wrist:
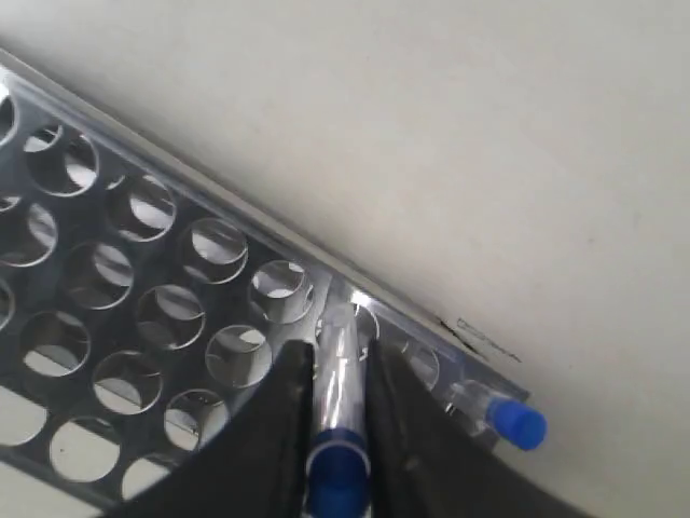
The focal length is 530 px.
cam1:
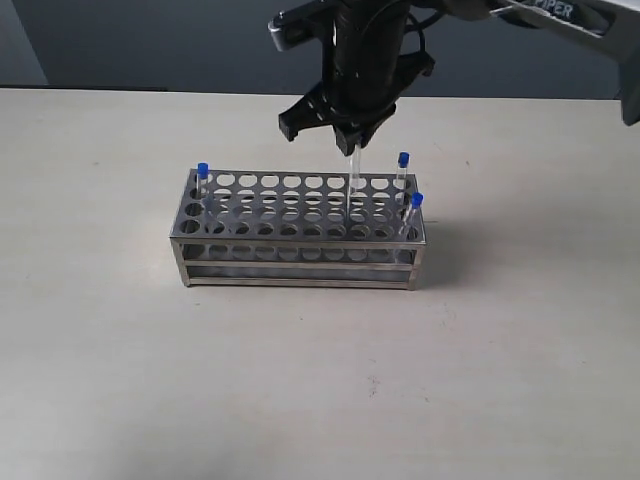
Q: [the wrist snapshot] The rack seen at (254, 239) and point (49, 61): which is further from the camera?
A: Point (49, 61)
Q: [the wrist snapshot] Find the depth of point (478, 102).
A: 258 mm
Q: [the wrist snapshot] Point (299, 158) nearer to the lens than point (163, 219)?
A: Nope
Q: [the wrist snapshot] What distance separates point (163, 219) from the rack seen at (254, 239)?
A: 29 mm
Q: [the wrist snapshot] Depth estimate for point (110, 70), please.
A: 236 mm
